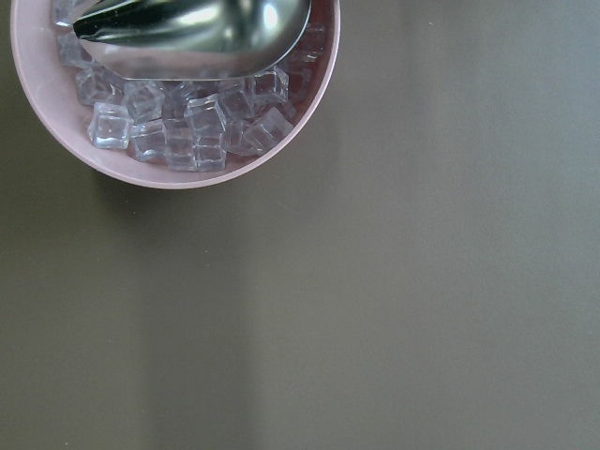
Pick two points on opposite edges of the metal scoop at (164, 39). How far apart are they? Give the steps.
Actual span ≈ 13.7 cm
Opposite edges: (81, 39), (297, 39)
Span in the image = 297 - 81 = 216 px
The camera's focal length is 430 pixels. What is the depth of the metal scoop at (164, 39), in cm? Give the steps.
Distance from the camera = focal length × actual span / span in the image = 430 × 13.7 / 216 = 27.3 cm
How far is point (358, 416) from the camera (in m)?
0.359
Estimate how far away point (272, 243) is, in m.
0.357
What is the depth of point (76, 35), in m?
0.273
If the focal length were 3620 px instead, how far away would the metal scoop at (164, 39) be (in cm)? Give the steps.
Distance from the camera = focal length × actual span / span in the image = 3620 × 13.7 / 216 = 229.6 cm
